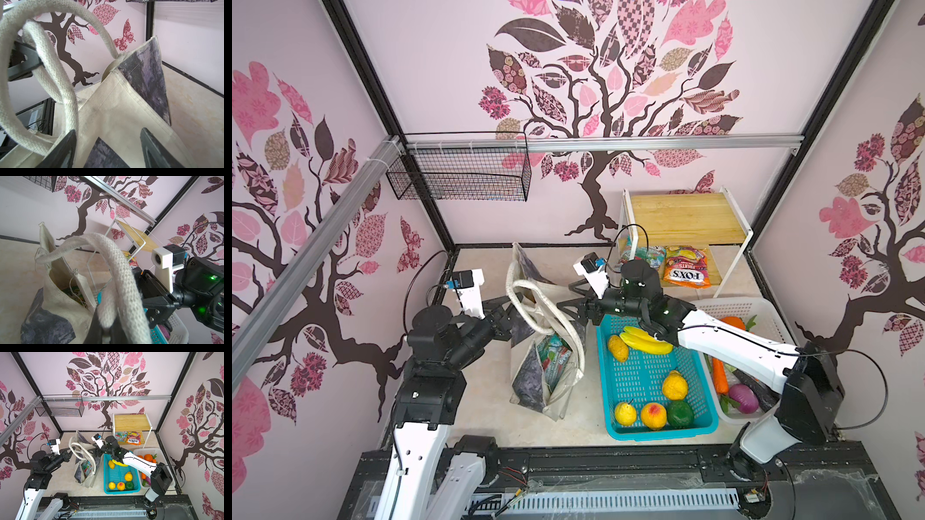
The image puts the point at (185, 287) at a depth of 0.236 metres.
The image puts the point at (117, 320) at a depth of 0.072 metres.
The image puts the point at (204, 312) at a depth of 0.231 metres.
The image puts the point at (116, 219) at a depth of 0.463 metres.
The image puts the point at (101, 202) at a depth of 0.565 metres.
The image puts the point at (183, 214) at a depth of 0.752 metres.
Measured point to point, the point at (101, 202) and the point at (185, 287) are 0.562 metres apart.
